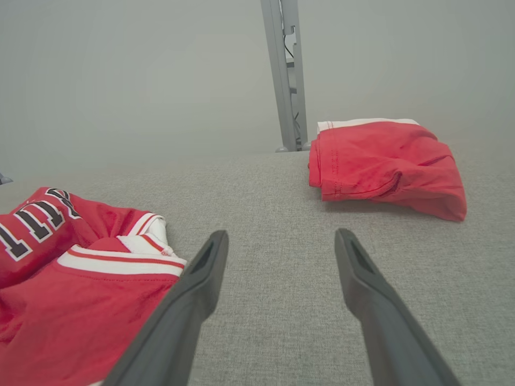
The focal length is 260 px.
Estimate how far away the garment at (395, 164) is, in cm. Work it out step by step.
Real size ≈ 14.0 cm
Edges: (310, 151), (459, 174)
Size in pixels = √((459 − 310)² + (174 − 151)²) = 151 px
Distance from the camera = focal length × real size / size in pixels = 260 × 14.0 / 151 = 24.1 cm
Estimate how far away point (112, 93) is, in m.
0.651
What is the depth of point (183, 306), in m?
0.070
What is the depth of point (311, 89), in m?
0.613
